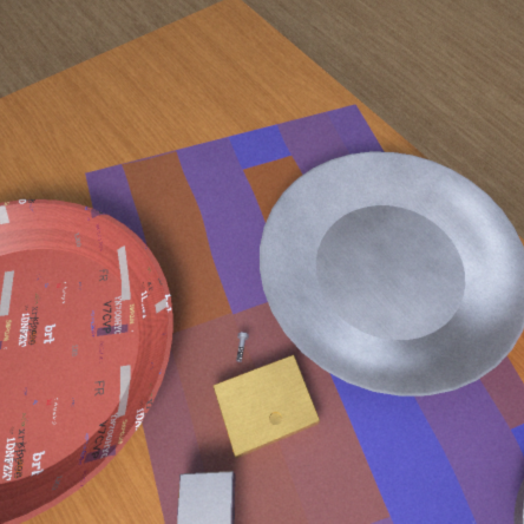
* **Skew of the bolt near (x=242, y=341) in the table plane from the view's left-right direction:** 81 degrees
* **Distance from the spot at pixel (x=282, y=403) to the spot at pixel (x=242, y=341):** 0.063 meters
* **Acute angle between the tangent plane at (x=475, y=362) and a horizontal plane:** 26 degrees
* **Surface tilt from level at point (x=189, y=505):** 0 degrees
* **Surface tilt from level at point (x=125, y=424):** 46 degrees
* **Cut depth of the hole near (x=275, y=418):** 0.004 meters
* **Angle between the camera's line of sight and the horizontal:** 63 degrees
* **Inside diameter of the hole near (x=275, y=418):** 0.010 meters
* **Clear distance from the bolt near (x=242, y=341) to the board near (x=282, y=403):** 0.013 meters
